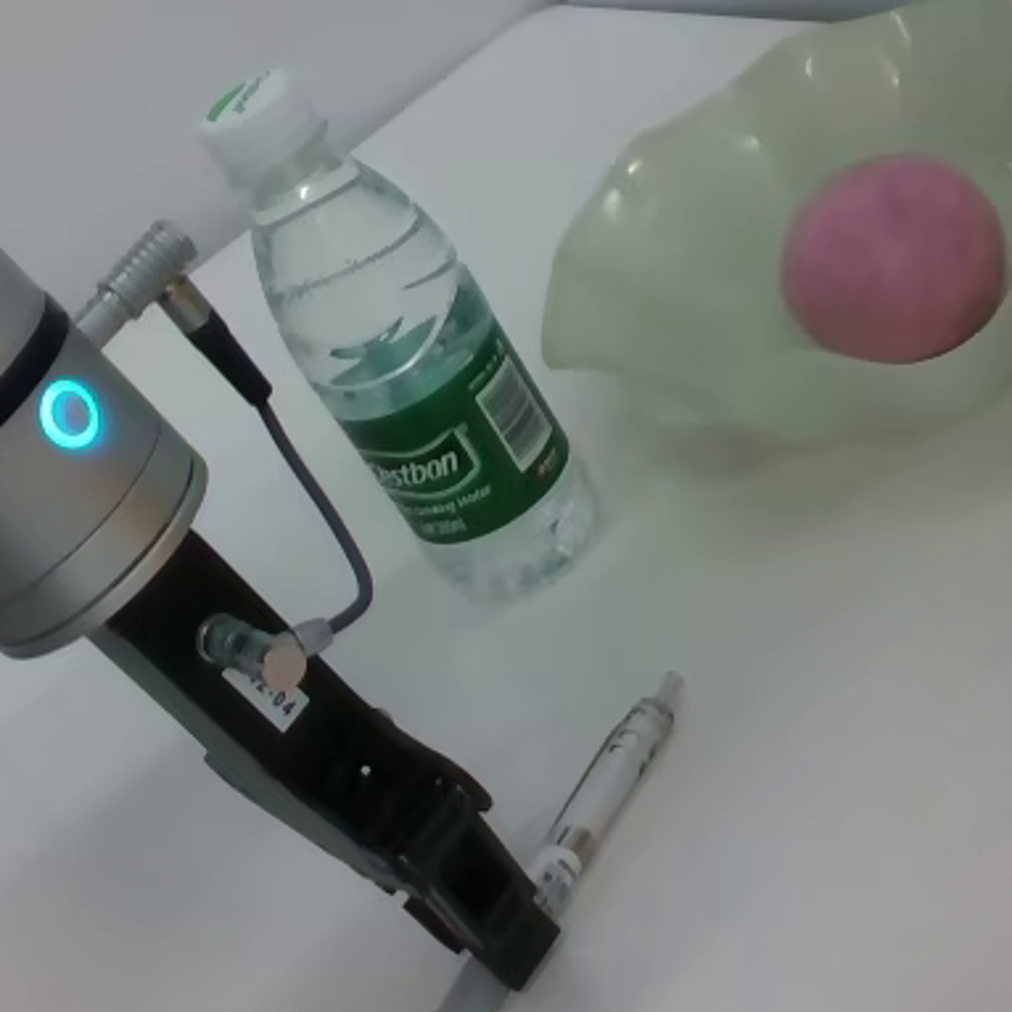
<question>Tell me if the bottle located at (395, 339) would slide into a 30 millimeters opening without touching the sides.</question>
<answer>No</answer>
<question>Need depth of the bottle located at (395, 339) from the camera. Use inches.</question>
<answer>18.3 inches.</answer>
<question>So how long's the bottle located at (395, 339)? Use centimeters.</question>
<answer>Looks like 18.0 centimeters.</answer>
